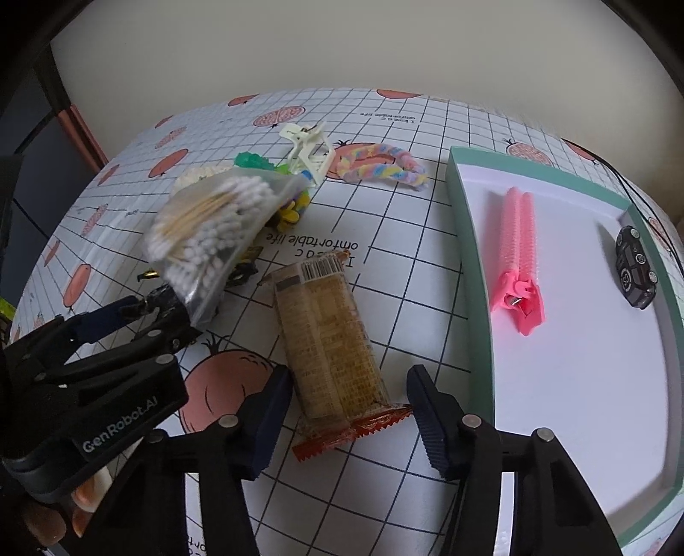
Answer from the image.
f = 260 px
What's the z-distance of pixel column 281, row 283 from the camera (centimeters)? 13.1 centimeters
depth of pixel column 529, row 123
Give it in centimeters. 25.7 centimeters
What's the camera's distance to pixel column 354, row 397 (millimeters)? 105 millimeters
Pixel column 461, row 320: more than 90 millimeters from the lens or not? yes
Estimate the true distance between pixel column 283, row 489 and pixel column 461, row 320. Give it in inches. 4.9 inches
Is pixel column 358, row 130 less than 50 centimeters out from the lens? yes
